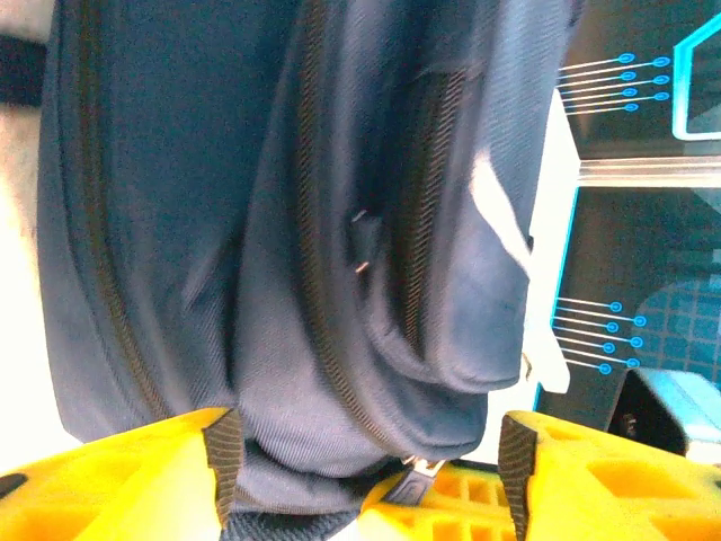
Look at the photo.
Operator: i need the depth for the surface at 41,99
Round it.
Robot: 6 inches
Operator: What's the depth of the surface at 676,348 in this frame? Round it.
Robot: 28 inches
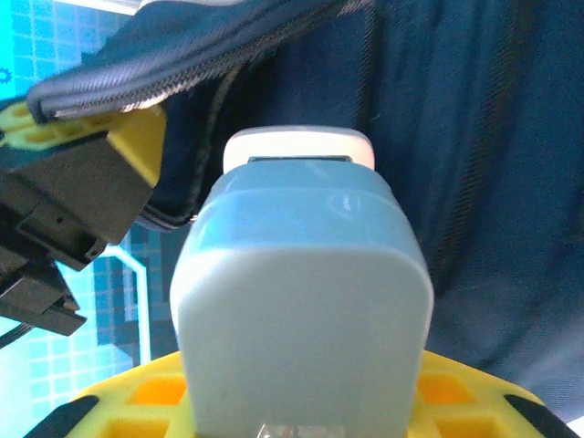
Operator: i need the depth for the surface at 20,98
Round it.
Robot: 6 inches
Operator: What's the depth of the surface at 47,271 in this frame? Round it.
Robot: 6 inches
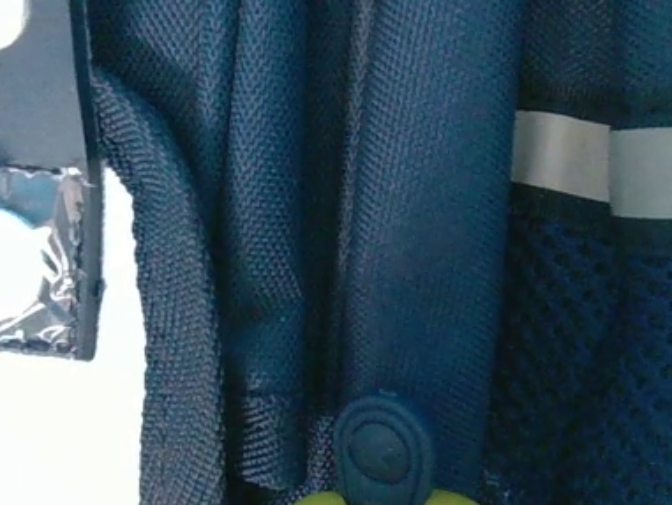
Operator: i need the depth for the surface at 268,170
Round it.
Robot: 3 inches
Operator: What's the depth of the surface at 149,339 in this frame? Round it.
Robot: 3 inches
